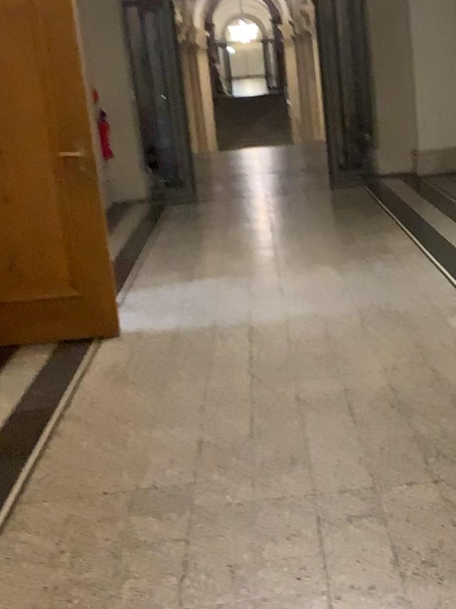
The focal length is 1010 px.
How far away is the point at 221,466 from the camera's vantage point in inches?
144

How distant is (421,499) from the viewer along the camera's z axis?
3180 millimetres

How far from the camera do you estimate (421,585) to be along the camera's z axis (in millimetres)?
2685

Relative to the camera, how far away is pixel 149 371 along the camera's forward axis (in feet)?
15.9

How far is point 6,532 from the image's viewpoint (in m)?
3.33

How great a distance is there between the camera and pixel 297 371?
4.60m

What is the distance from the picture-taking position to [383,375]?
4399 mm

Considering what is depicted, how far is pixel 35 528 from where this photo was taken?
333 cm
